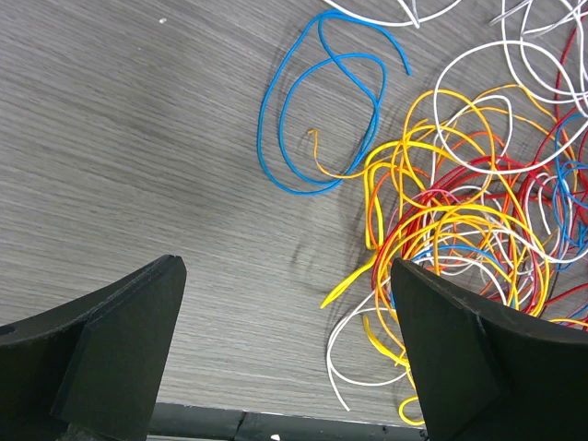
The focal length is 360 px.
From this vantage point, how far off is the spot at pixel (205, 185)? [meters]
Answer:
It's about 0.211 m away.
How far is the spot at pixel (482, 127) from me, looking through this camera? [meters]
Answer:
Depth: 0.267 m.
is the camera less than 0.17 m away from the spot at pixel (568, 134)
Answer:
No
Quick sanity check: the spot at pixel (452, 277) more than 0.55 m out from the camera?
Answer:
No
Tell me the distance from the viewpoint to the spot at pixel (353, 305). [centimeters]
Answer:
The spot at pixel (353, 305) sits about 26.5 cm away.
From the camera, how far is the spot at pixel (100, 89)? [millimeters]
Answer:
Roughly 183 mm from the viewpoint.
